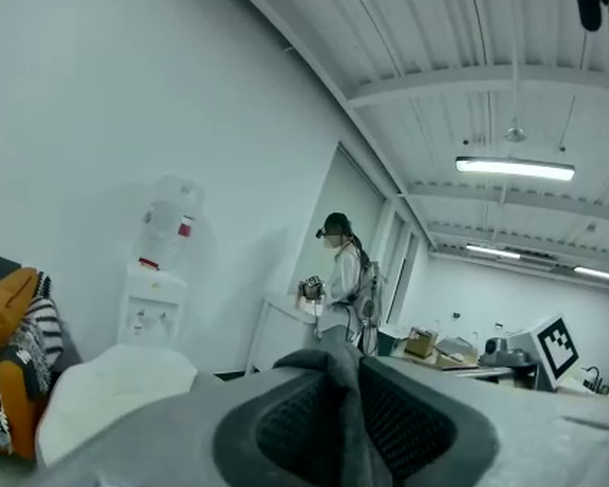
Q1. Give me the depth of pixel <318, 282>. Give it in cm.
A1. Its depth is about 151.4 cm.

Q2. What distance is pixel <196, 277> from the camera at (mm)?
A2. Somewhere near 1401 mm.

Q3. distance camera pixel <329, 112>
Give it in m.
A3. It's roughly 2.045 m from the lens.

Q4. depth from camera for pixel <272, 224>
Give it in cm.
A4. That's 178.9 cm.

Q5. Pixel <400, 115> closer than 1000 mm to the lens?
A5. no

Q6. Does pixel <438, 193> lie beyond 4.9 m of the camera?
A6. no

